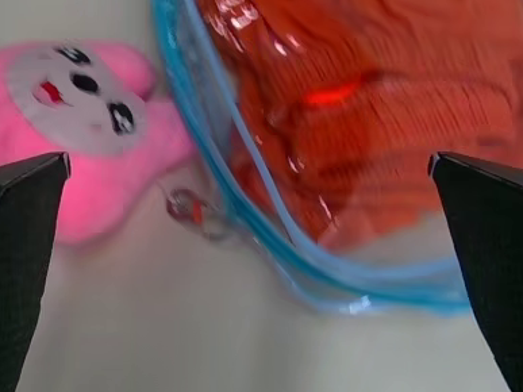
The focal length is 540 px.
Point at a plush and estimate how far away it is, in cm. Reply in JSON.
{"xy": [76, 98], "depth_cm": 20.5}
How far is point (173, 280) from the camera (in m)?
0.223
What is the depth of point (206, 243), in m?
0.230
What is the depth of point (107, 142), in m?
0.200
